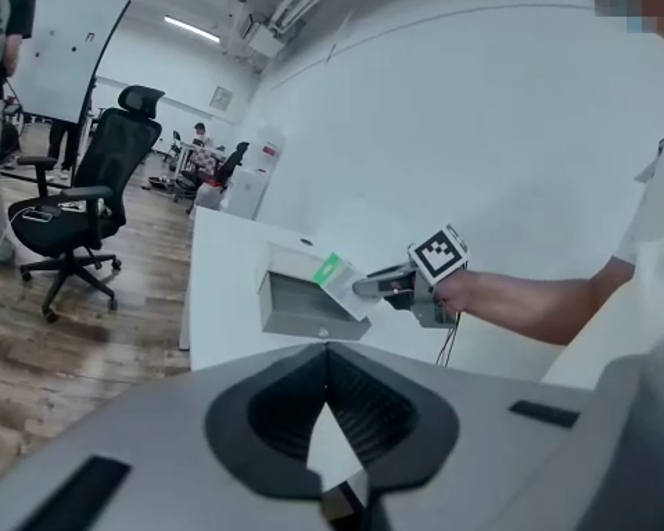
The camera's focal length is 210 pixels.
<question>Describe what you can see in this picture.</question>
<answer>In an office-like room with a wooden floor, a person's arm works a hand-held gripper with a black-and-white marker cube, holding a small white and green packet over a grey box on a white table, with a black office chair to the left.</answer>
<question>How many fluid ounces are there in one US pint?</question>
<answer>16 fluid ounces</answer>
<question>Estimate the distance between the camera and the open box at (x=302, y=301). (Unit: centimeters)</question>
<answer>47.0 centimetres</answer>
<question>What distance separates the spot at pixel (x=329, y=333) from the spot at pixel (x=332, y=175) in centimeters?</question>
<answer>89.8 centimetres</answer>
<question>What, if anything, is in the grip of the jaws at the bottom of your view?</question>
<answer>Nothing appears to be held in the jaws nearest the camera.</answer>
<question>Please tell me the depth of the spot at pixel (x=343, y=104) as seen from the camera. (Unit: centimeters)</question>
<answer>109.6 centimetres</answer>
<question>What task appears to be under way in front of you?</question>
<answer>Someone seems to be using a gripper to put a small white and green packet into a grey box, or take it out.</answer>
